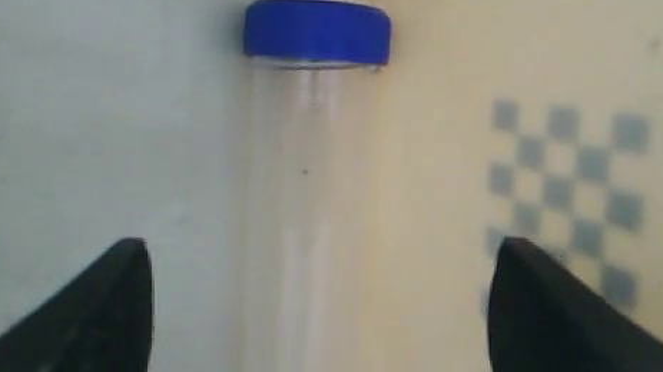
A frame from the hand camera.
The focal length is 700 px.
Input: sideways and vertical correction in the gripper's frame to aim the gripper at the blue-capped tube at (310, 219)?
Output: left by 4 millimeters, down by 24 millimeters
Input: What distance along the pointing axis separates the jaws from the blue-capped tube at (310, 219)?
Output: 65 millimeters
